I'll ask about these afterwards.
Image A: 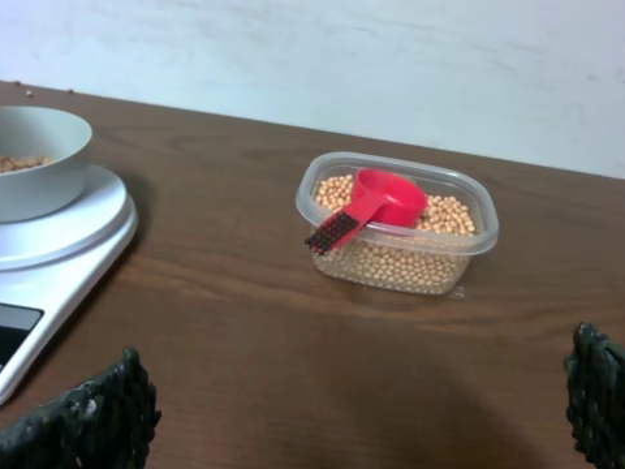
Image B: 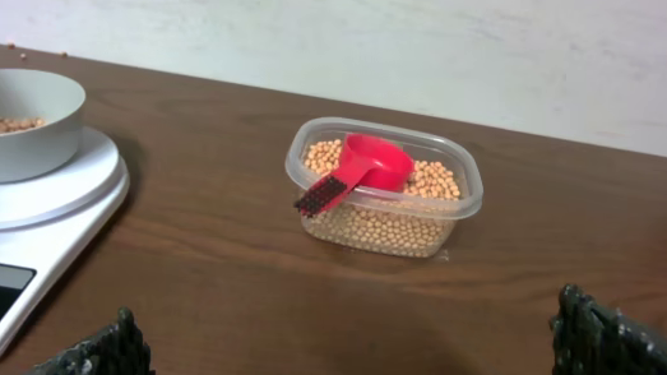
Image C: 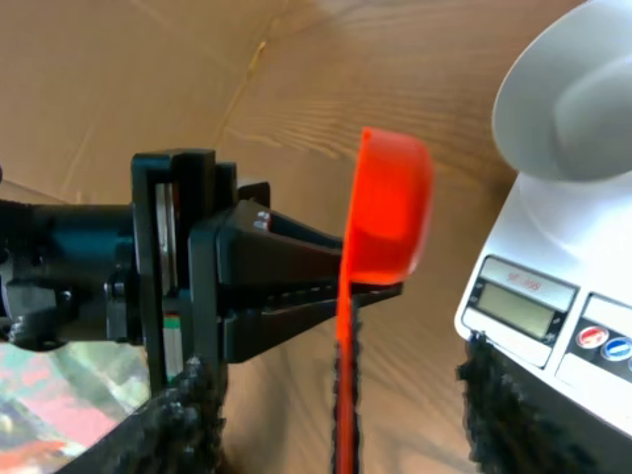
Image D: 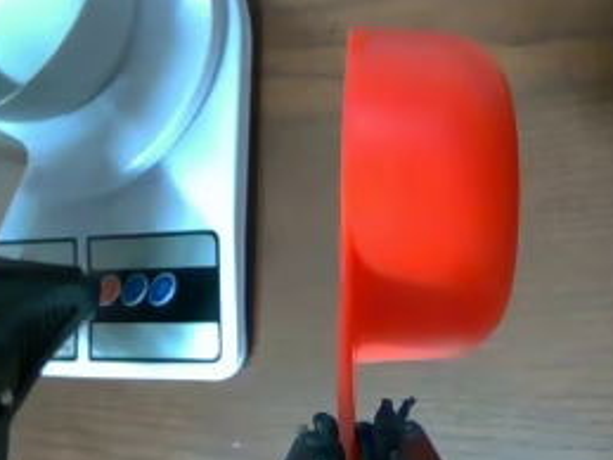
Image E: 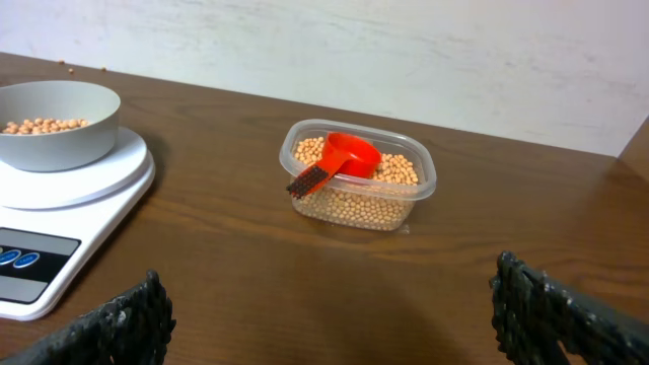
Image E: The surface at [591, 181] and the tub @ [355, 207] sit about 45.3 cm from each other.
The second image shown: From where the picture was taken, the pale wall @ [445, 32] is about 54.9 cm away.
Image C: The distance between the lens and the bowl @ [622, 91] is 25.0 cm.
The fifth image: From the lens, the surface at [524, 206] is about 44.4 cm away.
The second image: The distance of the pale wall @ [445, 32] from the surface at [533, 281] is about 34.8 cm.
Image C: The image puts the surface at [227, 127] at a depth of 88.6 cm.
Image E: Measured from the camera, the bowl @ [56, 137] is 27.4 cm away.
